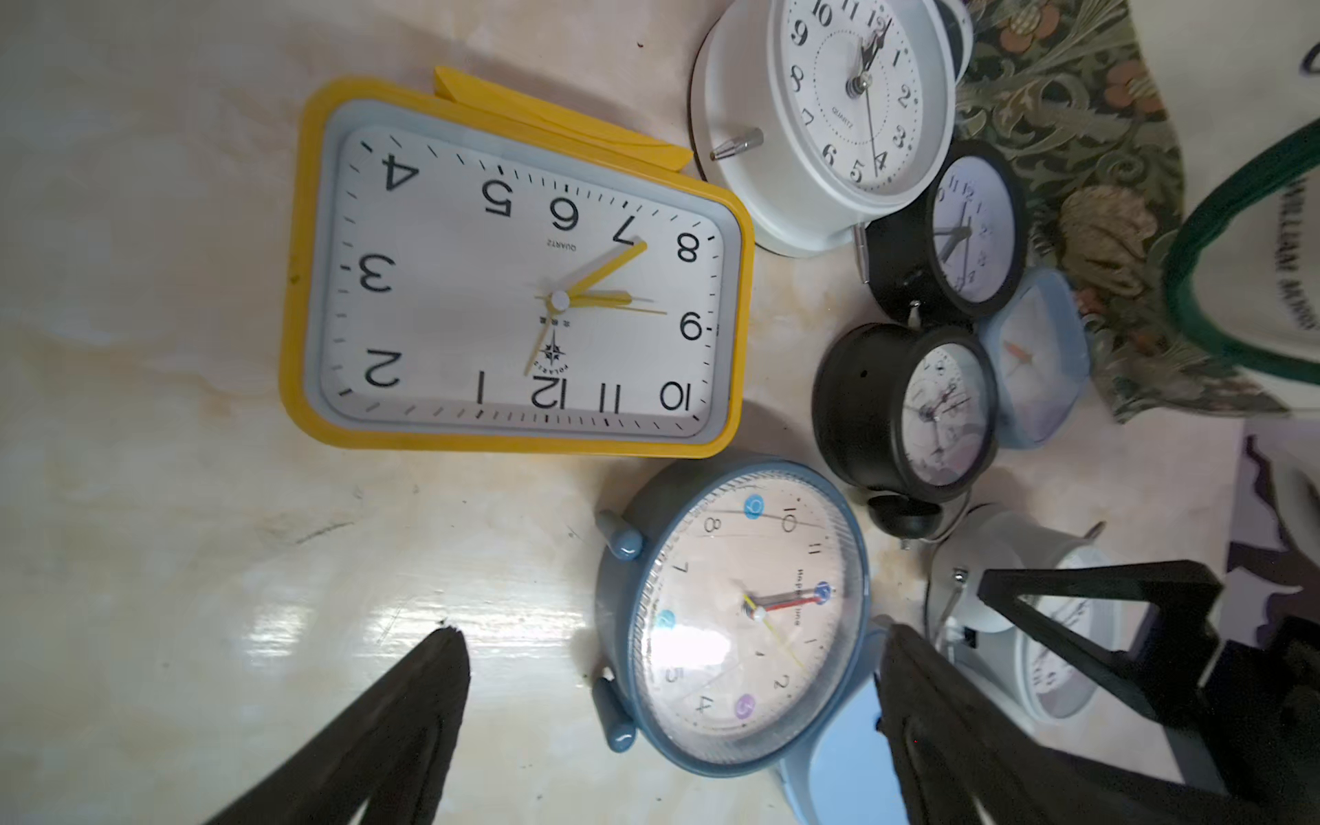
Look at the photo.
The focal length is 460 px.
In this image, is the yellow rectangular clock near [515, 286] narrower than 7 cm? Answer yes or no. no
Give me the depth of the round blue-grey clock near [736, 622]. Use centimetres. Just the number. 19.5
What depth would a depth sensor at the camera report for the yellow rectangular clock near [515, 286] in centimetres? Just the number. 15.4
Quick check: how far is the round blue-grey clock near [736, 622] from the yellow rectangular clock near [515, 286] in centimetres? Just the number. 15.4
